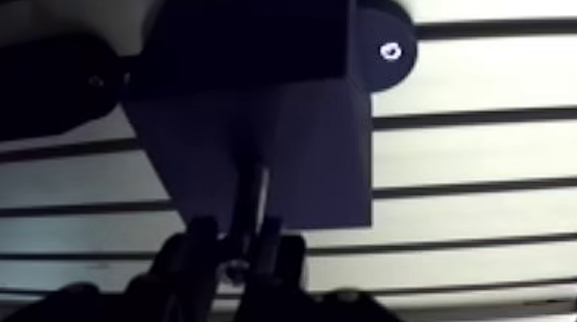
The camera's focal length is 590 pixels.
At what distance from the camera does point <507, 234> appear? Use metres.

0.325 m

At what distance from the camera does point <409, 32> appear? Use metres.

0.228 m

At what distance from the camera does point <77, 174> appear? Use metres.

0.328 m

